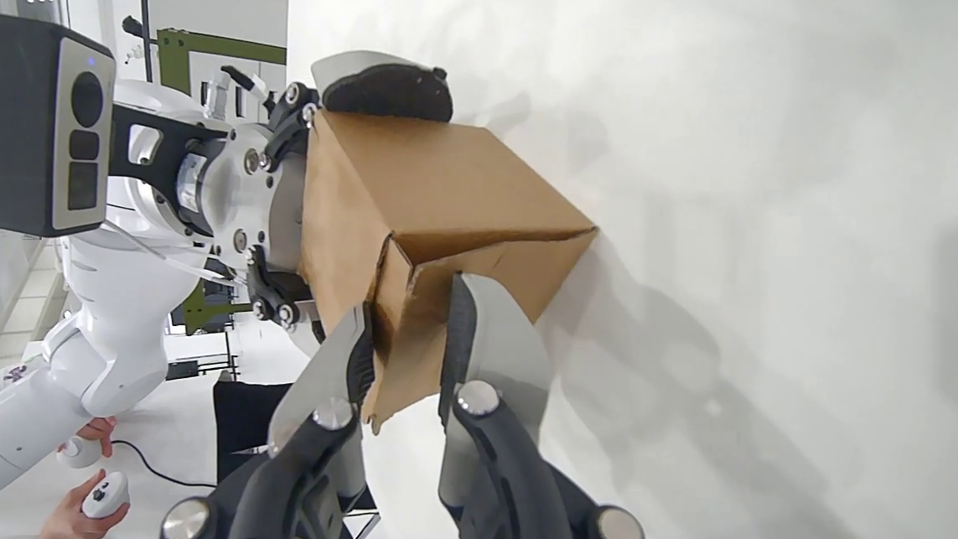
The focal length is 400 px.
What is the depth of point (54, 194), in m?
0.120
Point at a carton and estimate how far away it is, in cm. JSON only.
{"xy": [437, 191], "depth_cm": 12.8}
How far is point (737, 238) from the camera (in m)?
0.100
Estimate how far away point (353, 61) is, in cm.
13.9
